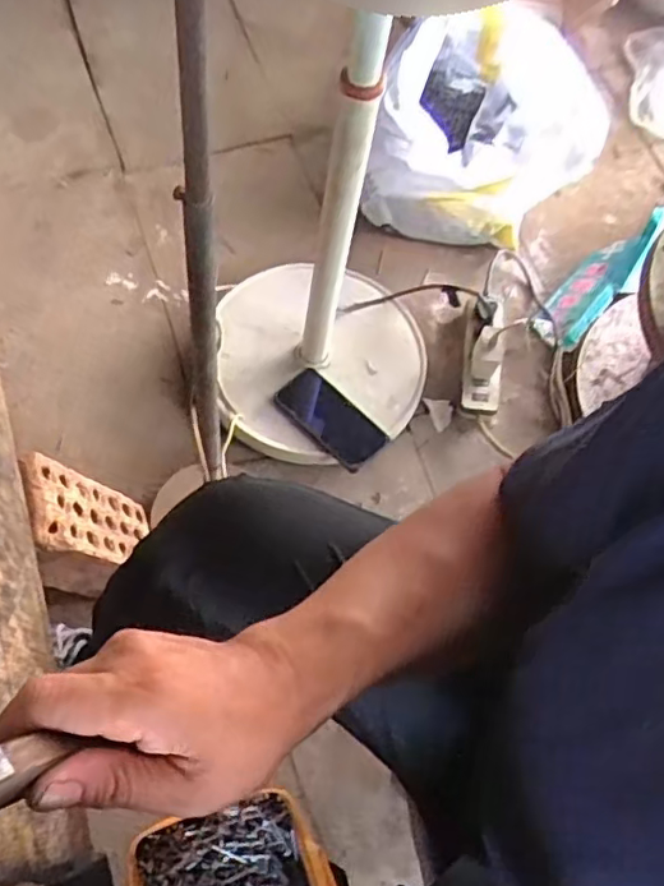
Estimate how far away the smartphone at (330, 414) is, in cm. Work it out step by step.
Opposite edges: (287, 382), (371, 458)
Real span across the line of sight ≈ 15.9 cm
Apparent span = √((371 - 287)² + (458 - 382)²) = 113 px
Focal length ≈ 720 px
Depth = focal length × real span / apparent span = 720 × 15.9 / 113 = 101.3 cm
